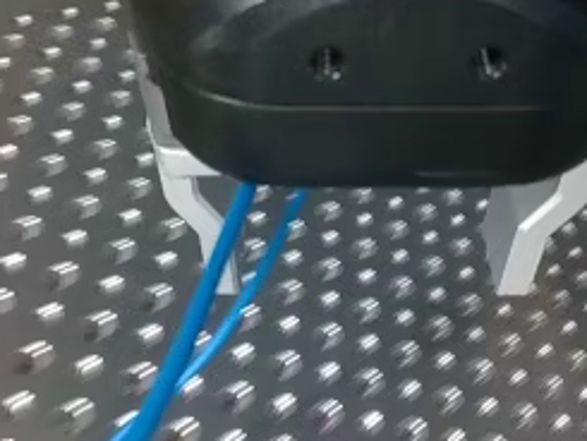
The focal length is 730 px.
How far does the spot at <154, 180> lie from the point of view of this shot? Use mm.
~255 mm

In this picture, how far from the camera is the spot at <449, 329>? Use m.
~0.255 m

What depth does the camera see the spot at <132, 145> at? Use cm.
~26.3 cm

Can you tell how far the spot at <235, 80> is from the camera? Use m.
~0.080 m

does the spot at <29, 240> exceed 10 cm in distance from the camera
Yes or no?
Yes

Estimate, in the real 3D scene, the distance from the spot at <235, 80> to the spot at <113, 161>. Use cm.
~18.3 cm

